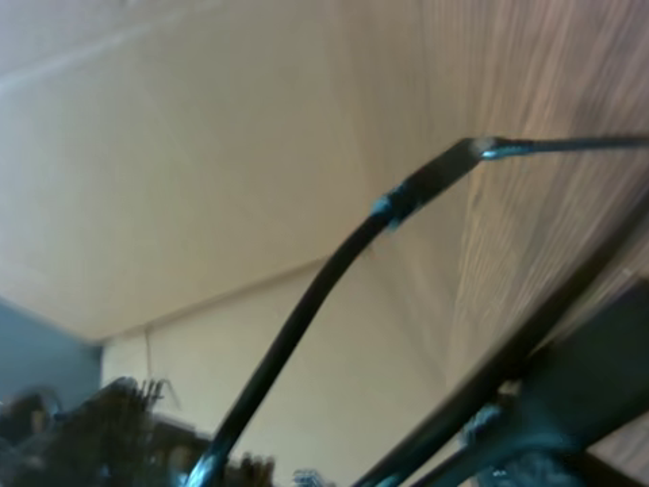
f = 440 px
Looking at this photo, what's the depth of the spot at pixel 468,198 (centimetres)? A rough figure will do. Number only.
37
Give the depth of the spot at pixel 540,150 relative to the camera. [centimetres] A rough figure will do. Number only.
25
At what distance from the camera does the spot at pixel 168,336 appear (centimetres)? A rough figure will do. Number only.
113
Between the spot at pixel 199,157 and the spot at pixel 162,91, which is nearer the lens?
spot at pixel 162,91
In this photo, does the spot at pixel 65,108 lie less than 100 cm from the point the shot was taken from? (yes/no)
Yes
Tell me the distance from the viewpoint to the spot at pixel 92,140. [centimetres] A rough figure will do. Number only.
64
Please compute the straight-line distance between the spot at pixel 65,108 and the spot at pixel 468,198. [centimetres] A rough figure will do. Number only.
54
